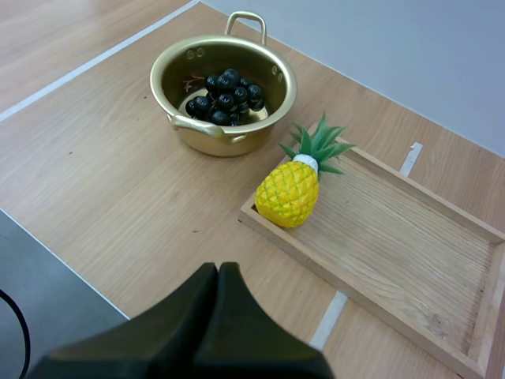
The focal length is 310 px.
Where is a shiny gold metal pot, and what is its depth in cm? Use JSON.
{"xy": [179, 70], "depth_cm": 38.4}
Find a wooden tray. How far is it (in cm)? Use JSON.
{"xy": [421, 264], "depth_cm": 32.7}
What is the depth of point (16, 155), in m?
0.35
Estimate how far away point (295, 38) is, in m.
0.49
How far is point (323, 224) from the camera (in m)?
0.34
